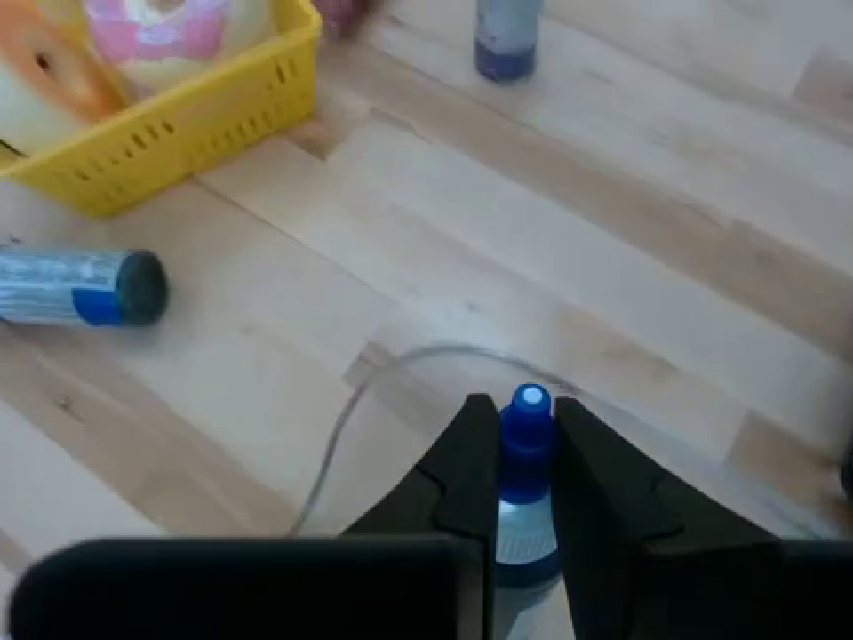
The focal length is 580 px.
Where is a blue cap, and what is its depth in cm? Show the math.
Location: (526, 416)
Opposite edges: (527, 384), (527, 502)
Apparent size = 502 - 384 = 118 px
True size ≈ 2.1 cm
Distance from the camera = focal length · true size / apparent size = 580 · 2.1 / 118 = 10.3 cm
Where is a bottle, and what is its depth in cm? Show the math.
Location: (9, 283)
Opposite edges: (32, 323), (36, 250)
Apparent size = √((36 - 32)² + (323 - 250)²) = 73 px
True size ≈ 3.1 cm
Distance from the camera = focal length · true size / apparent size = 580 · 3.1 / 73 = 24.6 cm
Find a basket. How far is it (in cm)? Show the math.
Location: (194, 125)
Opposite edges: (6, 177), (314, 61)
Apparent size = √((314 - 6)² + (177 - 61)²) = 329 px
True size ≈ 13.8 cm
Distance from the camera = focal length · true size / apparent size = 580 · 13.8 / 329 = 24.3 cm
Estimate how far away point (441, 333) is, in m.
0.27
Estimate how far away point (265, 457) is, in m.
0.24
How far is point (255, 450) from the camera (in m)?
0.24
